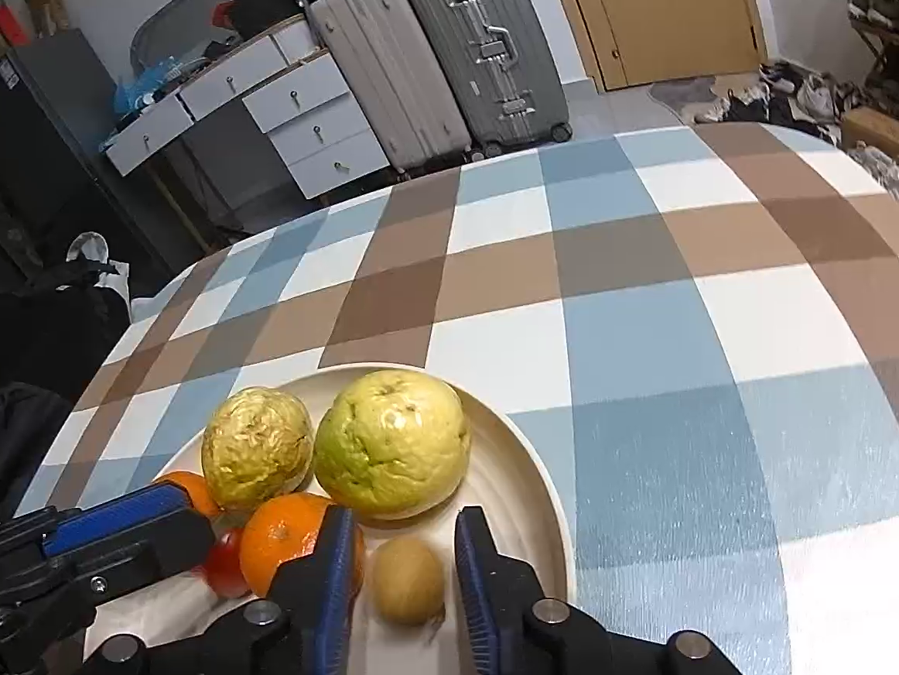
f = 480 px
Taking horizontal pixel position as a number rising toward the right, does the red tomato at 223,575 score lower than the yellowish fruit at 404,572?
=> Yes.
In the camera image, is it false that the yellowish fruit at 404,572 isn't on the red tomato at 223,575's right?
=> Yes.
